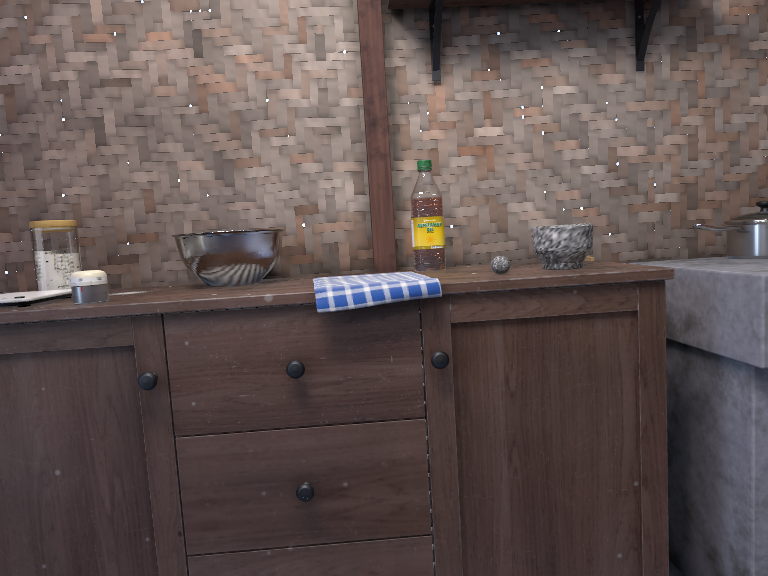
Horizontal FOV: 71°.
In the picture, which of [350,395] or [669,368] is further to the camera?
[669,368]

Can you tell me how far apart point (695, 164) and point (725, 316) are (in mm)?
600

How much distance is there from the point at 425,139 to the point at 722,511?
1.132 meters

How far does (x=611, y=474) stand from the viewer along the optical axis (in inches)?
42.37

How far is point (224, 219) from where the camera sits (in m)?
1.463

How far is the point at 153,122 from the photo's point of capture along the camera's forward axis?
56.35 inches

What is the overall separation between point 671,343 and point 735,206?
0.503 meters

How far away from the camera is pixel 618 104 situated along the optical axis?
1.489m

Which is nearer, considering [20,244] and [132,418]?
[132,418]

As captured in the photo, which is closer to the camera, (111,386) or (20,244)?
(111,386)

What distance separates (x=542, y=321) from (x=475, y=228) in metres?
0.513

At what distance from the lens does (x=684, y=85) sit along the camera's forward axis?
149.1cm

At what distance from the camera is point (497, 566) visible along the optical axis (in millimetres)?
1081

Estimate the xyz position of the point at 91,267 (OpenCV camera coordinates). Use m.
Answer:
(-0.788, -0.055, 1.456)

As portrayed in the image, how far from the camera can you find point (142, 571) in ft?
3.425

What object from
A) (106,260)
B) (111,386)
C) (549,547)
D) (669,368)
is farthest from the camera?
(106,260)

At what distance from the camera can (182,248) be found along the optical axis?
3.937ft

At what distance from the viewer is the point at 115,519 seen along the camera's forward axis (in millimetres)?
1032

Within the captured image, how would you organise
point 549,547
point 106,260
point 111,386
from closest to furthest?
point 111,386, point 549,547, point 106,260

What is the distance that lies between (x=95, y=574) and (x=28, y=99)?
45.94 inches

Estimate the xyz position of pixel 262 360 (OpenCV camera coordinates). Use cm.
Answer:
(-22.7, 13.6, 101.1)

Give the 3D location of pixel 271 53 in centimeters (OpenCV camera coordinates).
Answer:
(-29.7, -62.0, 143.0)

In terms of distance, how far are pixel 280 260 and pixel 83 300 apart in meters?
0.553
